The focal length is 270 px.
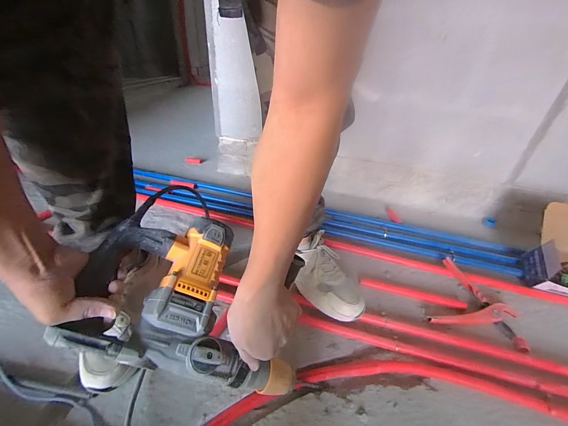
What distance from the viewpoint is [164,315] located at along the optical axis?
37.5 cm

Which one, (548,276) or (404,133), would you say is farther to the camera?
(404,133)

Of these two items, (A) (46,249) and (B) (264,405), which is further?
(B) (264,405)

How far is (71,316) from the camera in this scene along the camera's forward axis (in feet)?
1.073

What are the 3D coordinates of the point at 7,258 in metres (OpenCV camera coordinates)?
(-0.303, 0.050, 0.294)

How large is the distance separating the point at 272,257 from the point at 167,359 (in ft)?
0.710

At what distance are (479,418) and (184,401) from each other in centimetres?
50.3

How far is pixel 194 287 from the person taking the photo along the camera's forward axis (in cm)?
40.9

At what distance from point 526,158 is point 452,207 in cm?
23.7

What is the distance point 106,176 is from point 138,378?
1.131ft

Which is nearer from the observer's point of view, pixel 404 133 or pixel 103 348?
pixel 103 348

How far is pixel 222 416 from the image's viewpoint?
44.3cm

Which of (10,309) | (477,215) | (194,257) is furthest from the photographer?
(477,215)

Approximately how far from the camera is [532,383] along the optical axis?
495 millimetres

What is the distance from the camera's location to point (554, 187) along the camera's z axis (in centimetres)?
82.1

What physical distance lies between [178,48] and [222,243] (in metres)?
2.207

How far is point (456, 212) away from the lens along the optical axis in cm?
92.7

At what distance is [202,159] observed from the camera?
116.1cm

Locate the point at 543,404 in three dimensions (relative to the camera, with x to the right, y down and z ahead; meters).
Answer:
(0.443, 0.327, 0.463)

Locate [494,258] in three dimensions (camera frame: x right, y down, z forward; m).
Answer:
(0.603, 0.129, 0.767)

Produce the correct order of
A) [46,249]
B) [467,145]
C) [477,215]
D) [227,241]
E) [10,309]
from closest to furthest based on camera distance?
[46,249] → [227,241] → [10,309] → [467,145] → [477,215]

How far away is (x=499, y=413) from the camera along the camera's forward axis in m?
0.476

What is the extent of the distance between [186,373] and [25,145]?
365 millimetres
